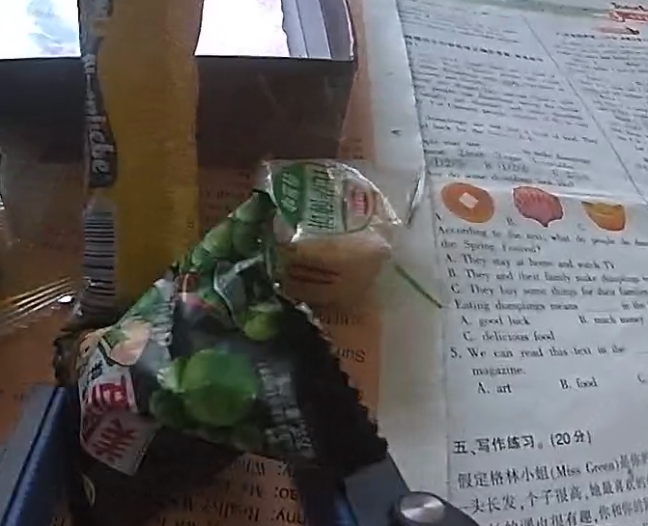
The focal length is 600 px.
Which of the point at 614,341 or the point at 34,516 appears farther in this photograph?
the point at 614,341

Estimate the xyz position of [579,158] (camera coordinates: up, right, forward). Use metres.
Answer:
(0.039, 0.104, 0.218)

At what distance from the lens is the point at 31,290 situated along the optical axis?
0.139 m

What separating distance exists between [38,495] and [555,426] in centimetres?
12.1

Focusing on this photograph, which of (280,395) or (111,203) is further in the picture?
(111,203)

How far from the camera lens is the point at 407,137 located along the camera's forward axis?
201mm

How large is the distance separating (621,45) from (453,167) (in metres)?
0.178

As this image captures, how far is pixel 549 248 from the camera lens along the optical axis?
0.183 m

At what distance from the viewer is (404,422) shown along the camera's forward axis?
13.5cm

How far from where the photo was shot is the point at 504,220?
186 millimetres

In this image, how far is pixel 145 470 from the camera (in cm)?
9.9

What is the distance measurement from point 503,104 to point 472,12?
85mm

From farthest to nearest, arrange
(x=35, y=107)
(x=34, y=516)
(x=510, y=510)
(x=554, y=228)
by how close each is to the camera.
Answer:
(x=554, y=228) > (x=35, y=107) > (x=510, y=510) > (x=34, y=516)

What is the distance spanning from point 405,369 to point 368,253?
0.100 ft

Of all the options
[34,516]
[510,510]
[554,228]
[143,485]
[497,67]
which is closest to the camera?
[34,516]

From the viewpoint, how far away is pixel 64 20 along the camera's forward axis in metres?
0.208

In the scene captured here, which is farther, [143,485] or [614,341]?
[614,341]

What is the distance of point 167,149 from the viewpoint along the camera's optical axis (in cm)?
12.3

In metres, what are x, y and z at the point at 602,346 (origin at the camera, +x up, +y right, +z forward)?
(-0.024, 0.083, 0.161)

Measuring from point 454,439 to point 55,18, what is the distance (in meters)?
0.211

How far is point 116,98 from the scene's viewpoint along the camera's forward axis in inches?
4.79

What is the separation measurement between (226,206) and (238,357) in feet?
0.293

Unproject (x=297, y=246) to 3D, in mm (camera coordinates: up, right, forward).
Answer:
(4, -6, 134)
